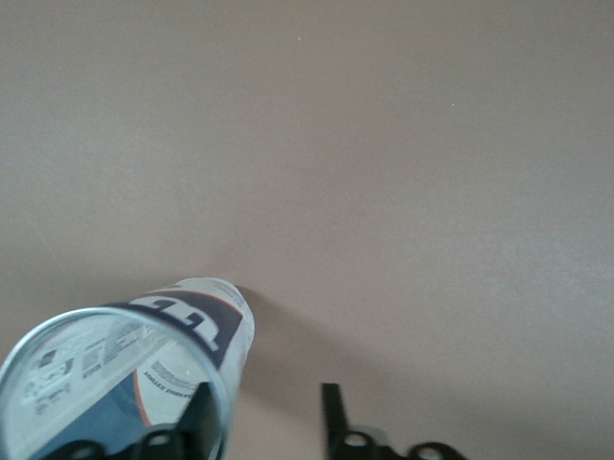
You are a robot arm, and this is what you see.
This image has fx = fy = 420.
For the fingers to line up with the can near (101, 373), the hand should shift 8.4 cm left.
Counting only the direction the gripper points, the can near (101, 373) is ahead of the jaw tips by 4.0 cm.
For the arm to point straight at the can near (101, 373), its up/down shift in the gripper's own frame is 0.5 cm up.
